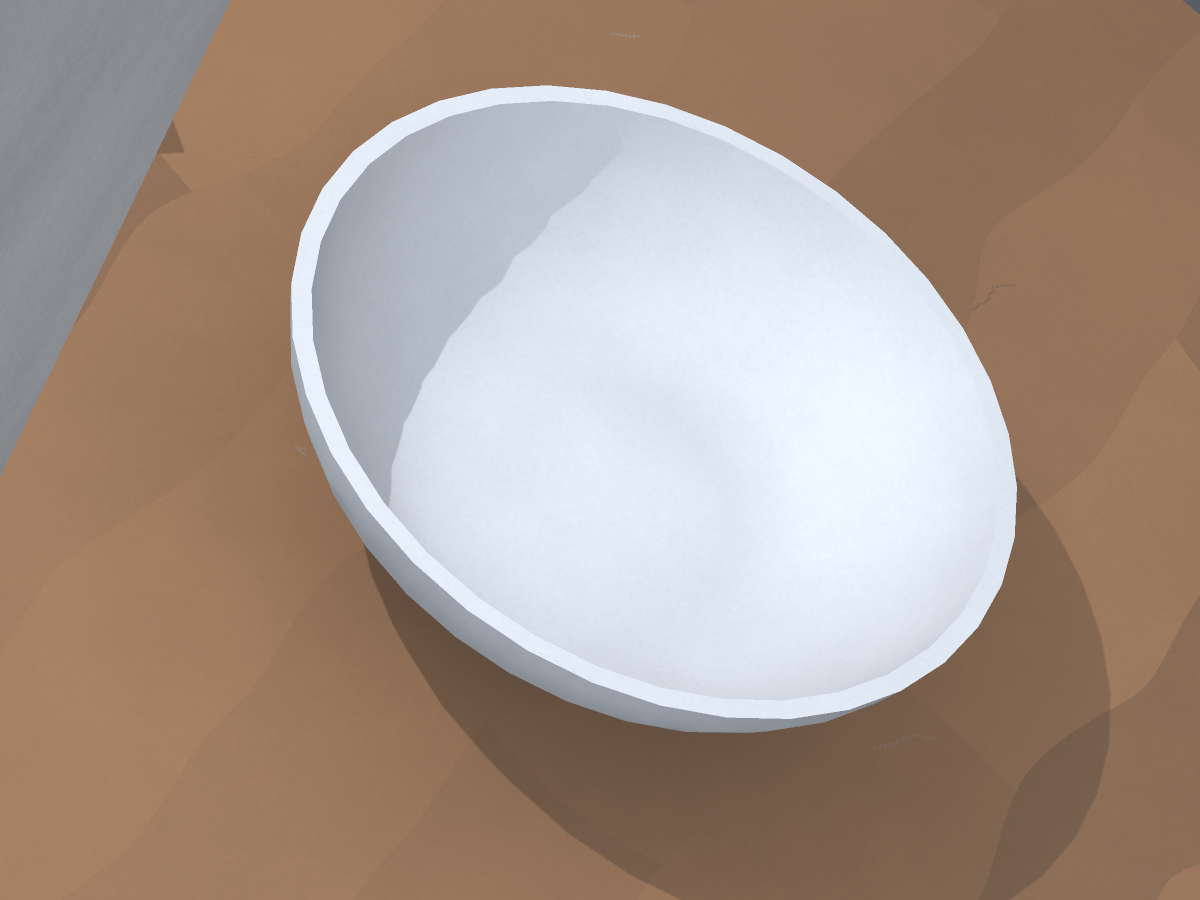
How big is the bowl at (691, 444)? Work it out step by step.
Actual size ≈ 11.1 cm
Edges: (319, 196), (972, 632)
Apparent size = √((972 - 319)² + (632 - 196)²) = 785 px
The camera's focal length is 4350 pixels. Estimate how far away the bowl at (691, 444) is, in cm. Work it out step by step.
Depth = focal length · actual size / apparent size = 4350 · 11.1 / 785 = 61.5 cm
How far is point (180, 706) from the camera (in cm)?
59.1
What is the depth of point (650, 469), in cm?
64.5
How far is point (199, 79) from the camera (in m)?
0.663
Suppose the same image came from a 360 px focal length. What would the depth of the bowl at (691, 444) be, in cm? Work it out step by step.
Depth = focal length · actual size / apparent size = 360 · 11.1 / 785 = 5.1 cm
